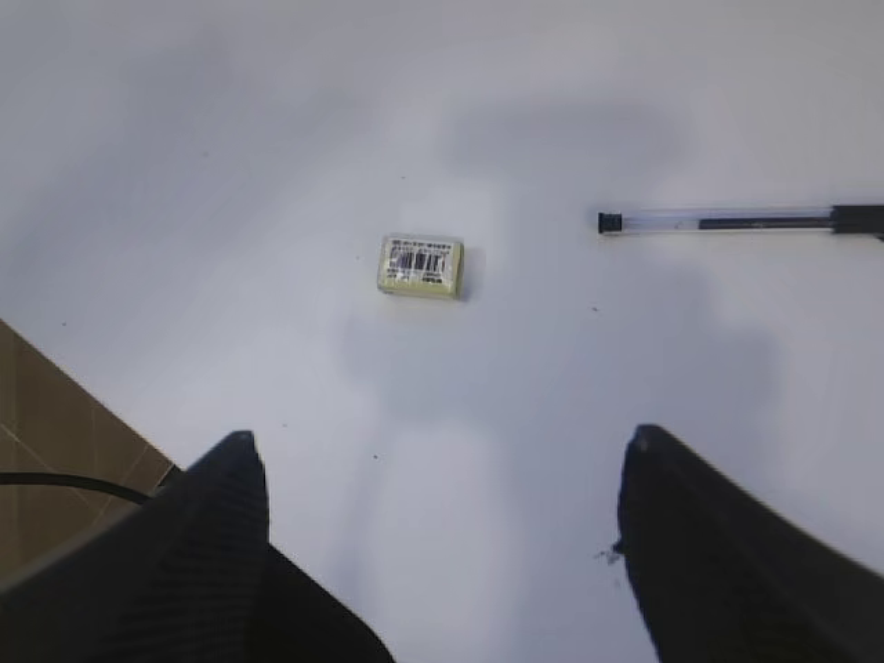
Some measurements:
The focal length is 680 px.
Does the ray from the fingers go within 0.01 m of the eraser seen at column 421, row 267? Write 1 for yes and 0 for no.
0
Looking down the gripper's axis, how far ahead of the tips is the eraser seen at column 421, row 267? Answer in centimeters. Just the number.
14.7
